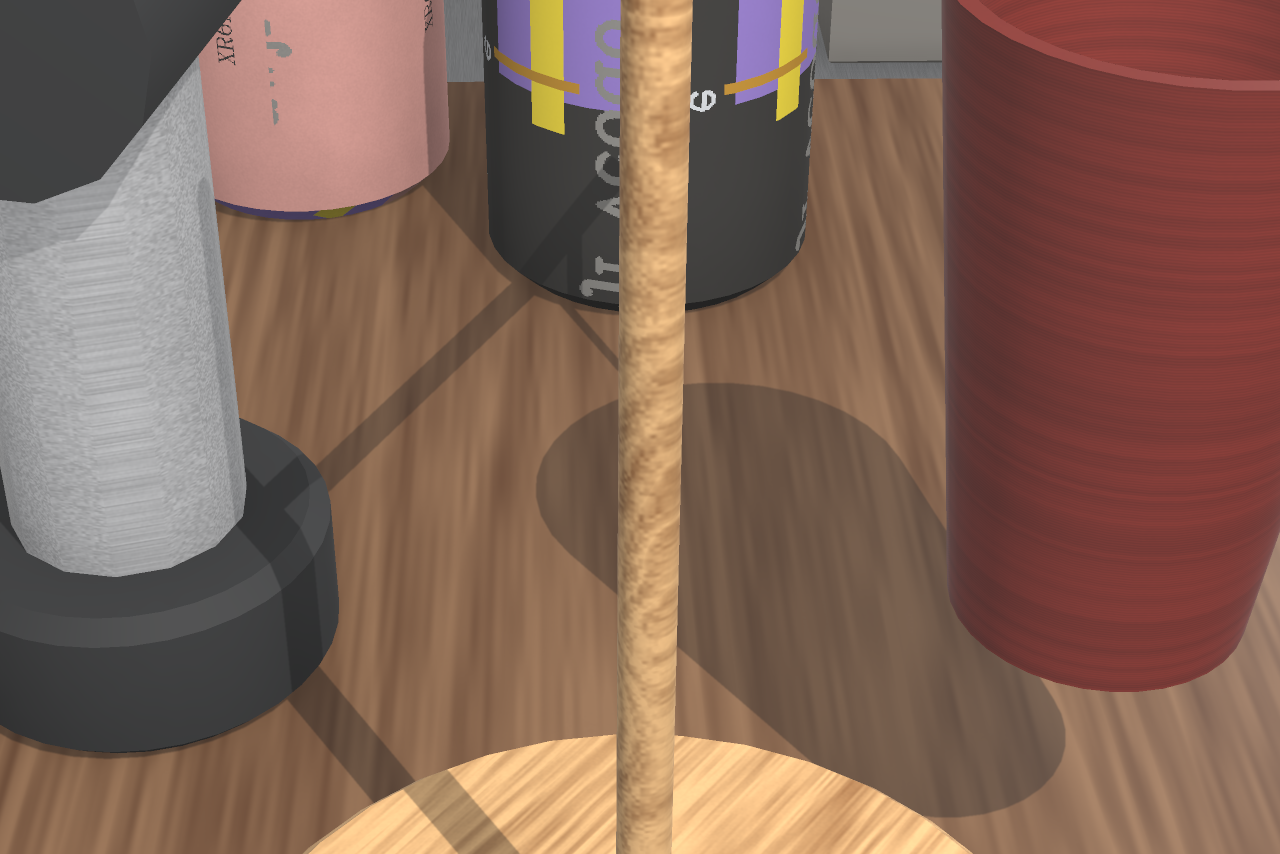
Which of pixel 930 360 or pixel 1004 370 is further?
pixel 930 360

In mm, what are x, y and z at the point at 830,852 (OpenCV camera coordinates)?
(35, 78, 406)

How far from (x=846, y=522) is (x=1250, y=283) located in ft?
0.68

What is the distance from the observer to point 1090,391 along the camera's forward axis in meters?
0.33

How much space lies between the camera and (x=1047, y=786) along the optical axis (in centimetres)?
44.1

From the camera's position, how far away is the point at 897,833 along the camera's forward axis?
1.347 ft

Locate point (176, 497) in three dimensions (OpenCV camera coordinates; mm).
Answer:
(-91, 14, 433)

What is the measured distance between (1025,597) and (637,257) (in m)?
0.11

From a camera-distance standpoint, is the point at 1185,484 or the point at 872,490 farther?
the point at 872,490

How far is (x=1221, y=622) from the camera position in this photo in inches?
14.26

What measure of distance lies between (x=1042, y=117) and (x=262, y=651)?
20.9 centimetres

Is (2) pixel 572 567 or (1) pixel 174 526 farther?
(2) pixel 572 567

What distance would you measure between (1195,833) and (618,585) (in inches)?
6.66

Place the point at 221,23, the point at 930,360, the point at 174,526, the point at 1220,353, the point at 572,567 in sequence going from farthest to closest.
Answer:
the point at 930,360 > the point at 572,567 > the point at 174,526 > the point at 221,23 > the point at 1220,353

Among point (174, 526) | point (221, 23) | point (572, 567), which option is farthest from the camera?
point (572, 567)

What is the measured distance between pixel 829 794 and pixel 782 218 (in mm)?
208

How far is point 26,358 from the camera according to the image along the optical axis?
0.41 m

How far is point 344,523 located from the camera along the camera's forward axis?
0.51 m

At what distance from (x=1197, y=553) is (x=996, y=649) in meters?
0.04

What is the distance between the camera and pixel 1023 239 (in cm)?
32.1

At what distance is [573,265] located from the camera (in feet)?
1.90

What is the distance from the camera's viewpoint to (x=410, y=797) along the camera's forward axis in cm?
41.7

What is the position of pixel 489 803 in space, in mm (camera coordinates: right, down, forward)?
(-28, 71, 416)
